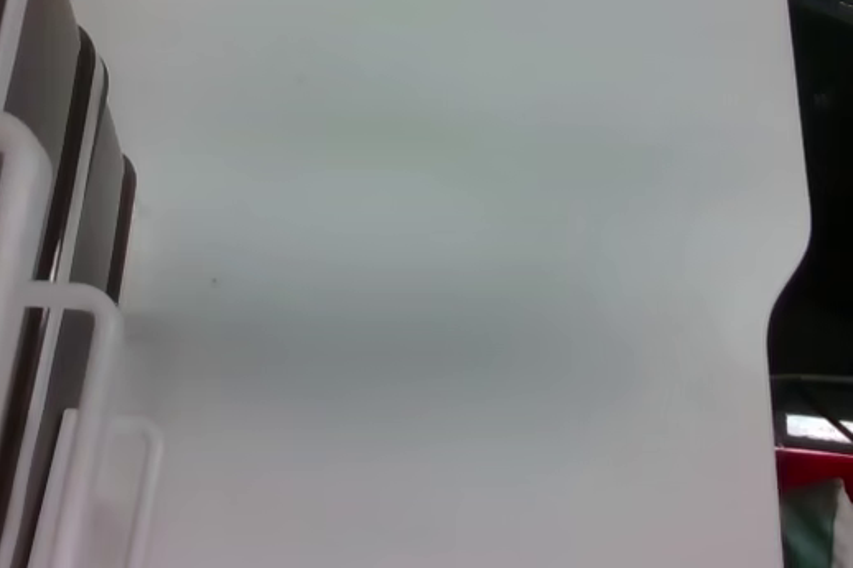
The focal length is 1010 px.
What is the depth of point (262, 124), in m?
0.45
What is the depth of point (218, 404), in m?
0.40
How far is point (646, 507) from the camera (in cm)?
39.8
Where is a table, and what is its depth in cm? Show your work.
Position in the image: (458, 190)
Opposite edges: (139, 172), (804, 172)
Size in the image = 804 − 139 = 665 px
Real size ≈ 30.0 cm
Distance = focal length × real size / size in the image = 1010 × 30.0 / 665 = 45.6 cm
